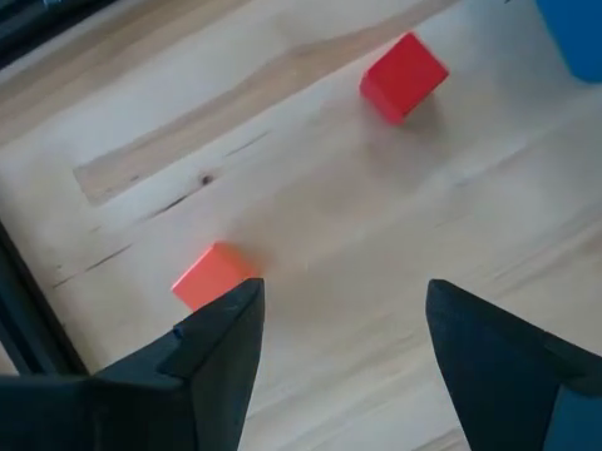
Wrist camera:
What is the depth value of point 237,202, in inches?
9.0 inches.
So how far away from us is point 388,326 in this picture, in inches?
8.9 inches.
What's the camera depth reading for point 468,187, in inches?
8.7 inches.
